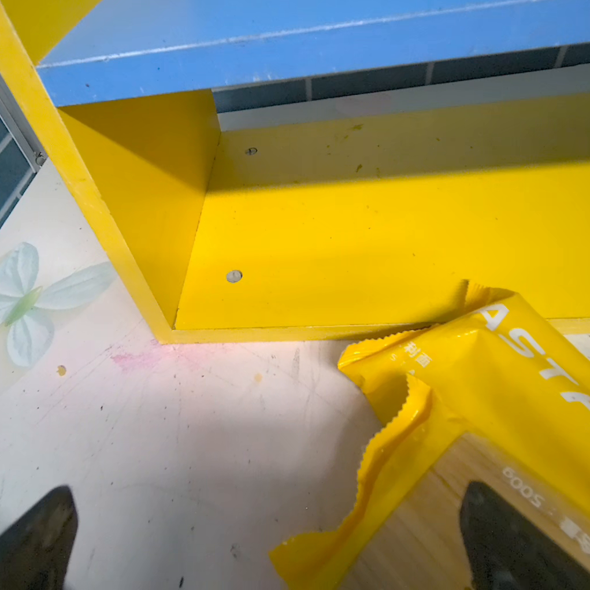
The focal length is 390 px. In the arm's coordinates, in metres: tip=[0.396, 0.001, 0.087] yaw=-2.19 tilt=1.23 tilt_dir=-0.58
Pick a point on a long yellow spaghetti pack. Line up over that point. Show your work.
Long yellow spaghetti pack: pixel (524, 482)
Spot straight below the gripper: (284, 558)
Offset right in the image ≈ 0.081 m
Offset up in the image ≈ 0.012 m
Image right, in the arm's axes = (cos(yaw), sin(yaw)) = (cos(-2.19), sin(-2.19)) = (-0.580, -0.814)
Image up, in the arm's axes = (-sin(yaw), cos(yaw)) = (0.814, -0.580)
Move = offset right × image right + offset up × image up = 0.081 × (-0.580, -0.814) + 0.012 × (0.814, -0.580) = (-0.037, -0.073) m
Target = tip + move = (0.396, 0.001) + (-0.037, -0.073) = (0.359, -0.072) m
Distance to move = √((-0.037)² + (-0.073)²) = 0.082 m
Lined up before the move (within 0.02 m)? 0.082 ≥ 0.02, so no
